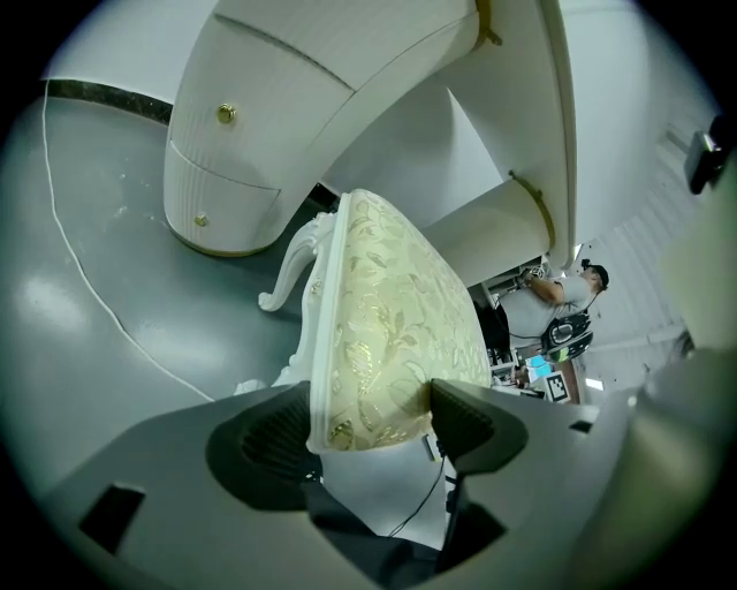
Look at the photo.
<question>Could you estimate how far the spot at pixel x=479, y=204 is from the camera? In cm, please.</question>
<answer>49 cm</answer>
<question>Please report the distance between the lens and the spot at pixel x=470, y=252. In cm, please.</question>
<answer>60 cm</answer>
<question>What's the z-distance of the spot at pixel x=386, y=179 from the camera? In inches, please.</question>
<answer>31 in</answer>
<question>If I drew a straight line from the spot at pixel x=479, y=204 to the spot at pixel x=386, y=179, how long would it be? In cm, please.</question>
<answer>49 cm</answer>
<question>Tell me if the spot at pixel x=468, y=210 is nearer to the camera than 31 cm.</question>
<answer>No</answer>
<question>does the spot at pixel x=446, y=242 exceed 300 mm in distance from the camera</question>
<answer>Yes</answer>
